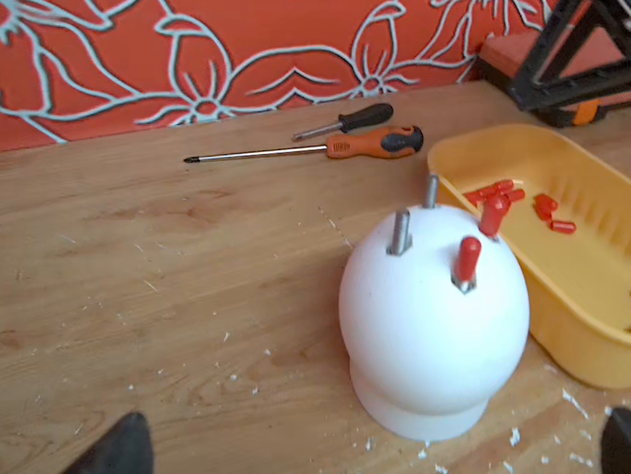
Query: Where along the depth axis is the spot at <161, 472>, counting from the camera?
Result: Roughly 31.1 centimetres.
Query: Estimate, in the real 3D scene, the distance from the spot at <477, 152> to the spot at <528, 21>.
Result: That's roughly 39.8 centimetres.
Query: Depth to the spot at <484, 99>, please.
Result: I'd say 66.1 centimetres.
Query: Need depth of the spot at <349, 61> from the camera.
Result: 65.4 centimetres or so.
